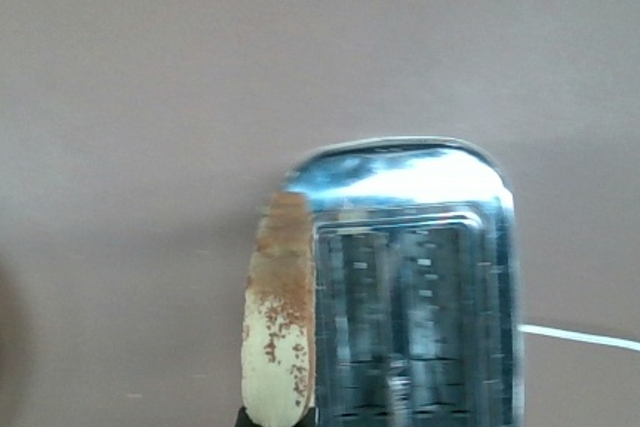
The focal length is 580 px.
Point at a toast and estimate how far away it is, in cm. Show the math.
Location: (277, 331)
Edge pixels: (245, 312), (313, 312)
Size in the image = 313 − 245 = 68 px
Physical size ≈ 1.9 cm
Distance = focal length × physical size ÷ size in the image = 580 × 1.9 ÷ 68 = 16.2 cm
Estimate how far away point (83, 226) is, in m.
0.58
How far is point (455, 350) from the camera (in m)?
0.37
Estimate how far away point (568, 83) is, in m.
0.50
